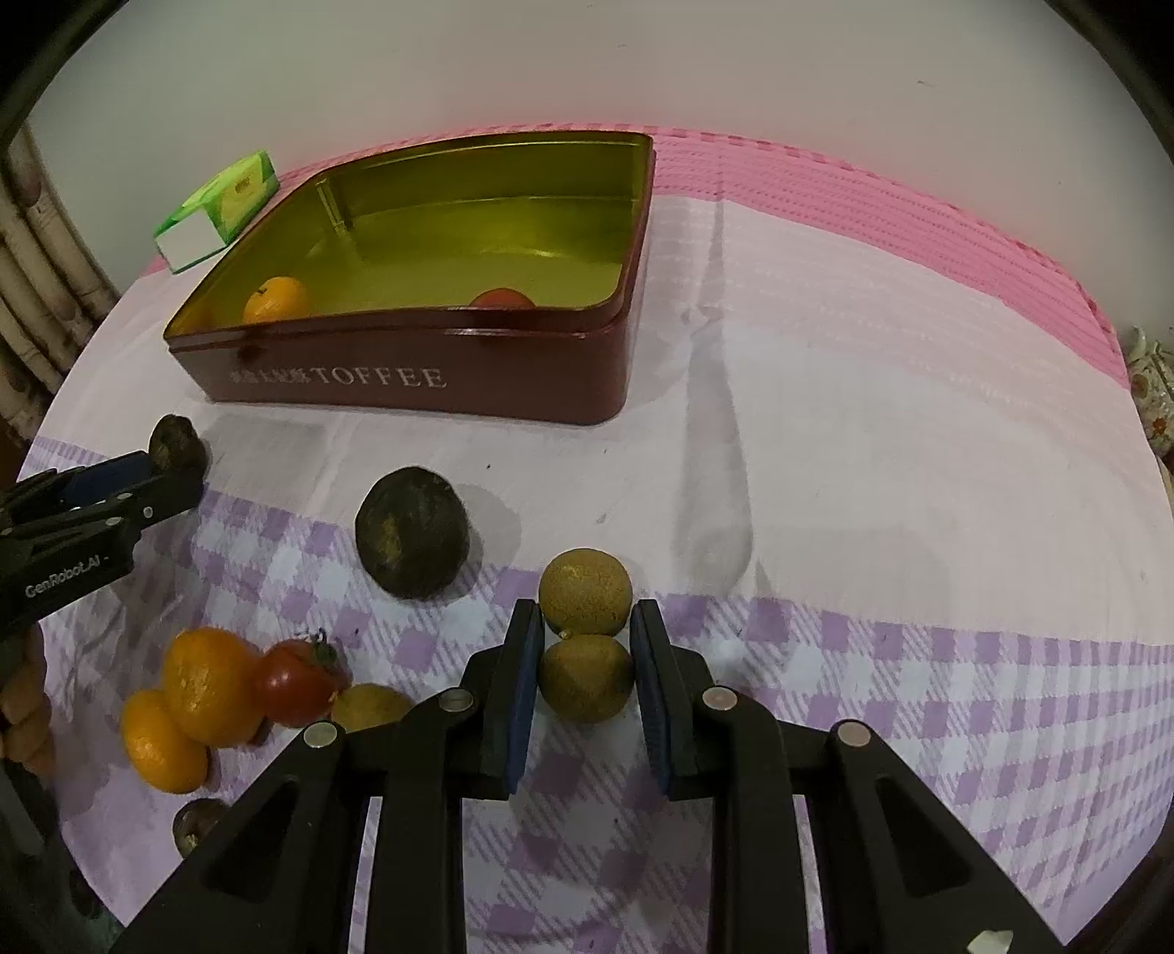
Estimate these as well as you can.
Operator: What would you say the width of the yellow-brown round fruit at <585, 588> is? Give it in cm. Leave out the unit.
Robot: 2.5
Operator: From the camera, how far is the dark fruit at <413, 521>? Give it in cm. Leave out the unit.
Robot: 11.7
